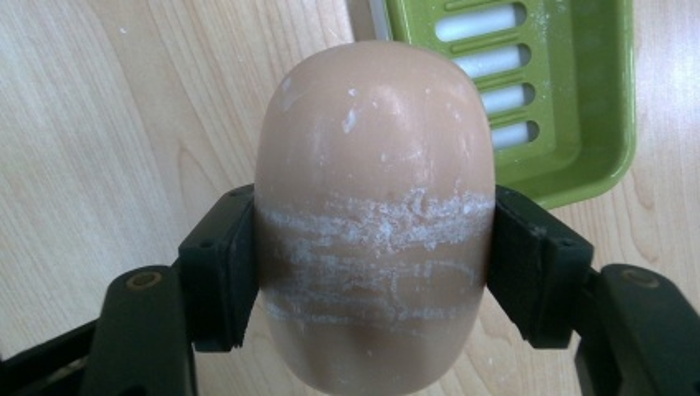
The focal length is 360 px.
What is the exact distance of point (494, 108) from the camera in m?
0.163

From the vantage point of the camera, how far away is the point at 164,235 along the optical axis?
164mm

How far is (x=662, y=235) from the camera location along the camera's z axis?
197 mm

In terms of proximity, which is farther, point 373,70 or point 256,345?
point 256,345

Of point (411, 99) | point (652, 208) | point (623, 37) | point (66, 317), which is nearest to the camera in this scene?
point (411, 99)

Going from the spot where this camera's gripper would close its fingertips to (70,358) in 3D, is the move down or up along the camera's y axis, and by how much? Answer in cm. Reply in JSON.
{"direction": "down", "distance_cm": 2.0}

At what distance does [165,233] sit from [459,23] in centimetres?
16.0

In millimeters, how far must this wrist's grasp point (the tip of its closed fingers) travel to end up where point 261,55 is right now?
92

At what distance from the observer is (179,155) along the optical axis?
0.158m

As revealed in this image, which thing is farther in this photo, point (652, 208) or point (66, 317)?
point (652, 208)

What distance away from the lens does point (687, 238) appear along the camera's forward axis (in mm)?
199

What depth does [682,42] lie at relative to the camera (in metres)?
0.178

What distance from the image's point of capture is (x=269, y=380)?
18.6cm

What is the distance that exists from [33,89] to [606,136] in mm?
237

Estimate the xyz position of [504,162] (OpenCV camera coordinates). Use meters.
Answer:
(0.072, -0.016, 0.166)

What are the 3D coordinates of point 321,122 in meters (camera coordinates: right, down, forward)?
(-0.005, -0.013, 0.064)

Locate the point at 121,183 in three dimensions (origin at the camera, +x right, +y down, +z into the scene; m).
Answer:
(-0.100, -0.006, 0.157)

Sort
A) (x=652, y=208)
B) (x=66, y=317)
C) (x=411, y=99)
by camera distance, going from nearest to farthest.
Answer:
(x=411, y=99)
(x=66, y=317)
(x=652, y=208)

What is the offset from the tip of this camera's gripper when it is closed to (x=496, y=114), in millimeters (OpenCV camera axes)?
(58, -44, 51)

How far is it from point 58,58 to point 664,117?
28.3 centimetres

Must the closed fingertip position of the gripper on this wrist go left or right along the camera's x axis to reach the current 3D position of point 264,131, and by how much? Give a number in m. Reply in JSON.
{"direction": "left", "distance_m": 0.026}

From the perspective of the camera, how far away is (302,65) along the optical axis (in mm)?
70

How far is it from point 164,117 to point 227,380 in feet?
0.435

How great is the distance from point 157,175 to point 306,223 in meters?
0.121

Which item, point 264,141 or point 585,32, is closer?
point 264,141

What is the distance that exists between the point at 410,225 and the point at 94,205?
0.504ft

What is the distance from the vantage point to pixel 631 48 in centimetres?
13.7
